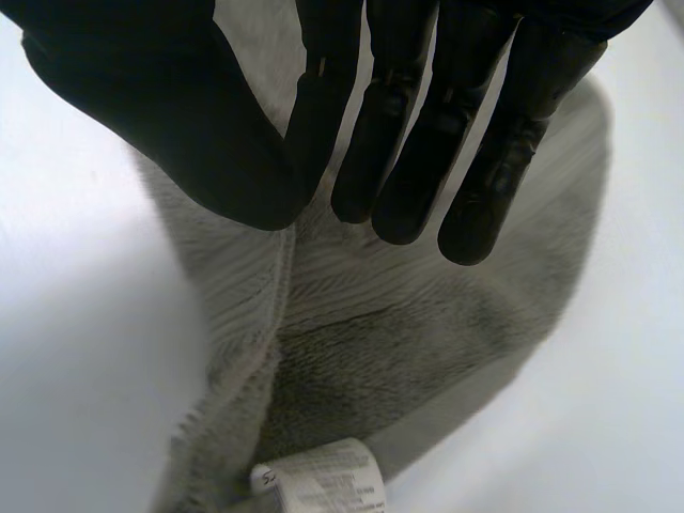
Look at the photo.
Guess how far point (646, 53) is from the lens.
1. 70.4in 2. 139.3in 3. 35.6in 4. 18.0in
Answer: 4. 18.0in
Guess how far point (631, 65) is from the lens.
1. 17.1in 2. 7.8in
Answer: 1. 17.1in
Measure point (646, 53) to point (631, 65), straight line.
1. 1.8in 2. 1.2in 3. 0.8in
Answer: 1. 1.8in
